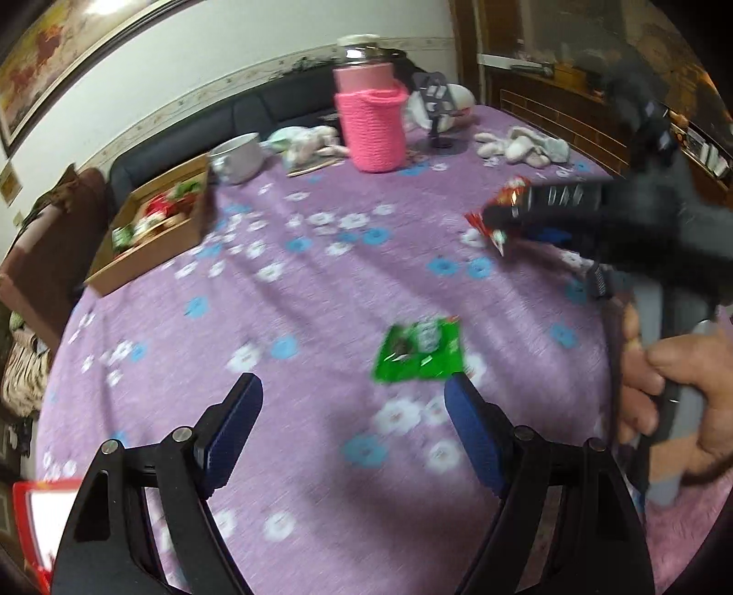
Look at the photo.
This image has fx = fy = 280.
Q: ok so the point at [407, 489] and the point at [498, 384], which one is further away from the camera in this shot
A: I'd go with the point at [498, 384].
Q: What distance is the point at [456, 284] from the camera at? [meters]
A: The point at [456, 284] sits about 0.202 metres away.
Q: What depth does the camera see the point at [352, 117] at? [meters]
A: Roughly 0.281 metres.
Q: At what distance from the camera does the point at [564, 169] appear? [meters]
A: The point at [564, 169] sits about 0.276 metres away.
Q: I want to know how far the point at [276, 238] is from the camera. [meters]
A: It's 0.272 metres away.
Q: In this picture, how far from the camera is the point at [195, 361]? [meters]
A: Around 0.199 metres.
